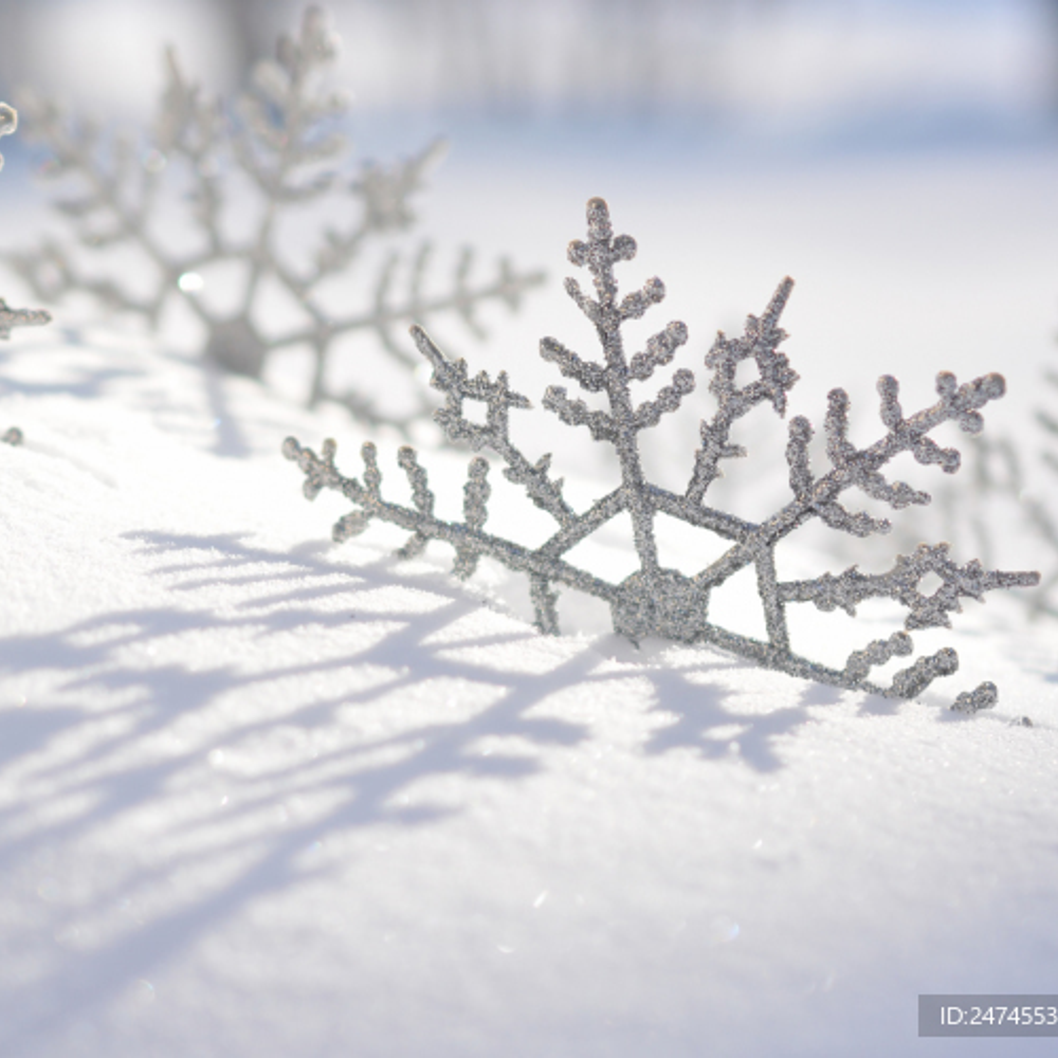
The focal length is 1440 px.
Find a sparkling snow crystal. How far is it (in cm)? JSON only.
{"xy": [642, 500], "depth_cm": 18.1}
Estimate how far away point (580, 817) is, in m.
0.142
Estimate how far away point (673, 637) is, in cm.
18.5
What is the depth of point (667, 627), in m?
0.185
